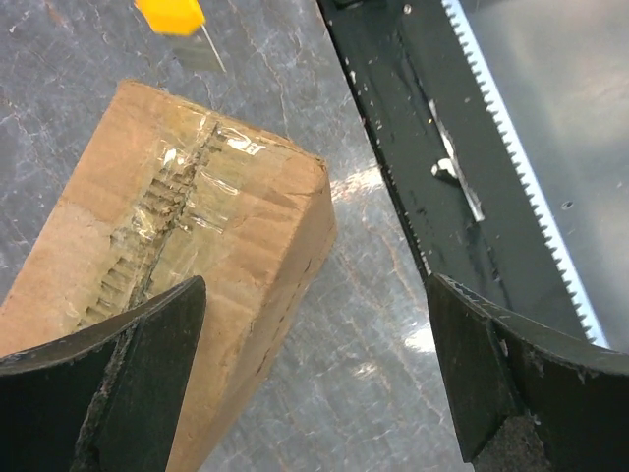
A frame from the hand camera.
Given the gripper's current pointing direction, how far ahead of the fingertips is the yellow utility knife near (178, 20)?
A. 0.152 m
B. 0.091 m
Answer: B.
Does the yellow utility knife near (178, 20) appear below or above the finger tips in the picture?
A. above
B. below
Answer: A.
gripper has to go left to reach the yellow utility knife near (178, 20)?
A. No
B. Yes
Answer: B.
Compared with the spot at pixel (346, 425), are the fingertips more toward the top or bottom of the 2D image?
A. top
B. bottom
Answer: A.
